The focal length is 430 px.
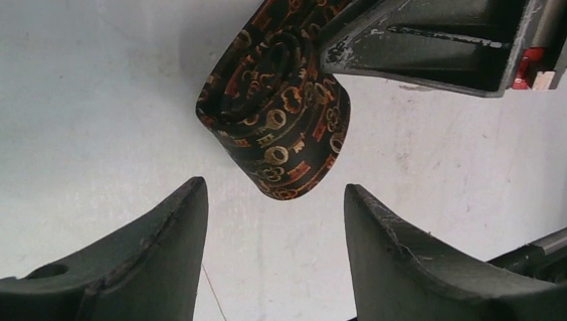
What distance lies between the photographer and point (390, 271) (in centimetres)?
9.0

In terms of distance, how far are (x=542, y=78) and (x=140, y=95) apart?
0.17 metres

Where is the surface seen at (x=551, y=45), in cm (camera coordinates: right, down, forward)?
(10.5, -4.5, 16.7)

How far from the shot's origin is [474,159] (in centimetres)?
33.8

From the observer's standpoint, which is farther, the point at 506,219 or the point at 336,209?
the point at 506,219

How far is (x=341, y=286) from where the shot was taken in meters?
0.28

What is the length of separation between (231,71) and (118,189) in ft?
0.23

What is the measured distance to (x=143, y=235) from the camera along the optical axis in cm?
9.6

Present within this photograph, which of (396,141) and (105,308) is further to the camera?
(396,141)

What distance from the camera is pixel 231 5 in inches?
7.79

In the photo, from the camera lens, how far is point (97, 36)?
16.9 centimetres

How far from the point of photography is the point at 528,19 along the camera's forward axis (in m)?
0.16

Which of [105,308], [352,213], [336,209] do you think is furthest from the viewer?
[336,209]

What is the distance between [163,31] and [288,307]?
17.1 centimetres

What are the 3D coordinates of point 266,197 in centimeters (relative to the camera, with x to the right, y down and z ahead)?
(-0.9, 2.0, 23.3)

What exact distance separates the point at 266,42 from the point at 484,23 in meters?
0.09

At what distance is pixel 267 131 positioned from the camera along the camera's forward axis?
6.48 inches

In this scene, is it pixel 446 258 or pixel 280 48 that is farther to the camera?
pixel 280 48

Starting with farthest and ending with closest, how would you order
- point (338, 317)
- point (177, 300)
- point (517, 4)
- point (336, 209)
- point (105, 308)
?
point (338, 317) > point (336, 209) > point (517, 4) > point (177, 300) > point (105, 308)

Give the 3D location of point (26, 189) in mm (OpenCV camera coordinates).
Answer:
(-100, 11, 167)

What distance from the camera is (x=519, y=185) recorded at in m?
0.39

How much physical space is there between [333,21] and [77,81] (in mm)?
113

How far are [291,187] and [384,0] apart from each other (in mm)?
86
